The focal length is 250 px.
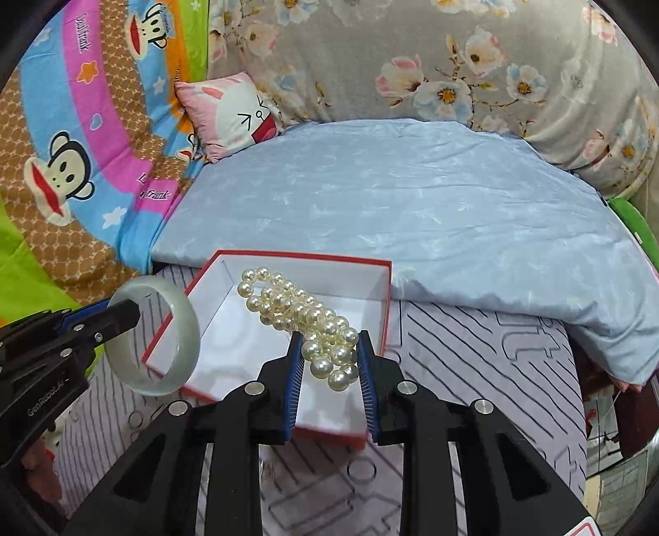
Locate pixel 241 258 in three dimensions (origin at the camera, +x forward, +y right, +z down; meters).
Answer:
(0.319, -0.116, -0.025)

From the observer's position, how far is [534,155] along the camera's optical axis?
626 millimetres

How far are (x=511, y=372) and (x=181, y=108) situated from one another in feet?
3.590

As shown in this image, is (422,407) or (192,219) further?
(192,219)

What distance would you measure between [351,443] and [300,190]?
44.2 centimetres

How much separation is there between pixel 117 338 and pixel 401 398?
0.555ft

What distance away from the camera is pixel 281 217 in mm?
415

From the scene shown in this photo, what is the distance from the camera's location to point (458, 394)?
0.211 metres

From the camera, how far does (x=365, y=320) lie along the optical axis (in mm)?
293

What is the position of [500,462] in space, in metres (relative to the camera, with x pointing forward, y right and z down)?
(0.040, 0.042, 0.046)

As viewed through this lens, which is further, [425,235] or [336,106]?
[336,106]

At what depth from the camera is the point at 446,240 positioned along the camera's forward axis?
0.332 m

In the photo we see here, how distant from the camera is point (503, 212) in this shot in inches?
15.05

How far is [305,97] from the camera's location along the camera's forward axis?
82.7 cm

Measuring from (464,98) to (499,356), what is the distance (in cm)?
89.6

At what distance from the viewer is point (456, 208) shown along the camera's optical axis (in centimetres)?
39.6

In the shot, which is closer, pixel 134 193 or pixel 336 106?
pixel 134 193

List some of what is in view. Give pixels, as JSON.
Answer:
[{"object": "multi-strand white pearl bracelet", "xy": [297, 309]}]
